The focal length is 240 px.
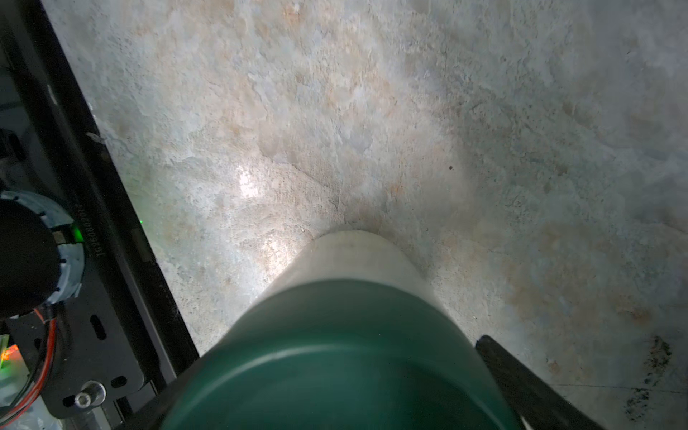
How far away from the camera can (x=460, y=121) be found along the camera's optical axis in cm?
15.1

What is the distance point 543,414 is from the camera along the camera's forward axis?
0.206 ft

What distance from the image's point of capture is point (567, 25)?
144 millimetres

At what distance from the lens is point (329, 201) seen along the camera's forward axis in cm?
15.7

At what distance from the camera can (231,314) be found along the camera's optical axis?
16.4 centimetres

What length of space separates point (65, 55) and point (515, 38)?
28.4cm

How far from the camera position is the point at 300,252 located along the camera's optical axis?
0.155 metres

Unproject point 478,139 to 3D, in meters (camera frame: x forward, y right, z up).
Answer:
(0.151, 0.080, 0.043)

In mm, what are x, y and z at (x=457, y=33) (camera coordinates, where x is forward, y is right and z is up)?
(147, 65, 101)

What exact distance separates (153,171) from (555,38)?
0.868 ft

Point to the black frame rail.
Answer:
[89, 236]

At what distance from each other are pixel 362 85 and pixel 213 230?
0.130 meters

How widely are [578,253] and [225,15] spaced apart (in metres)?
0.265

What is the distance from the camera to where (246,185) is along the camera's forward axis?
0.518 ft

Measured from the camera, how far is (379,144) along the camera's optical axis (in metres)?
0.153
